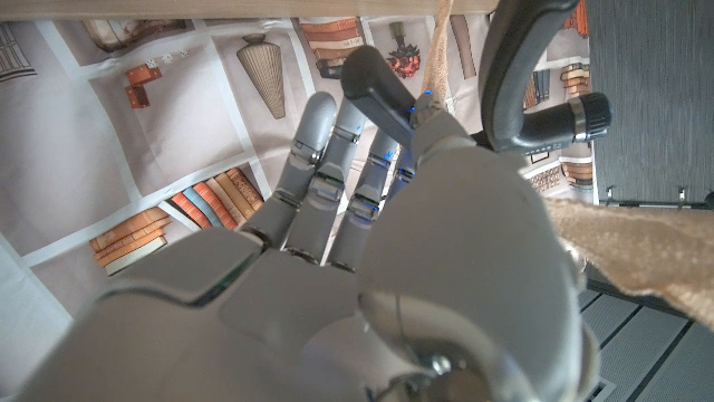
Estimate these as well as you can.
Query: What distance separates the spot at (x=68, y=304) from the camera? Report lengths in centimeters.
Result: 39.8 cm.
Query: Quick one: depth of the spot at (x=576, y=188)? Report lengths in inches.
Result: 35.0 in.
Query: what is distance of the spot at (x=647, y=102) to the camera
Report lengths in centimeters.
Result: 131.5 cm.
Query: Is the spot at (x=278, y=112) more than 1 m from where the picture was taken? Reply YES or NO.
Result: NO.
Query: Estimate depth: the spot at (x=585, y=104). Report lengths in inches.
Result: 4.7 in.
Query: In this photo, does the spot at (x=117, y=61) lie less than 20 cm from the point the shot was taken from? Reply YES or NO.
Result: NO.
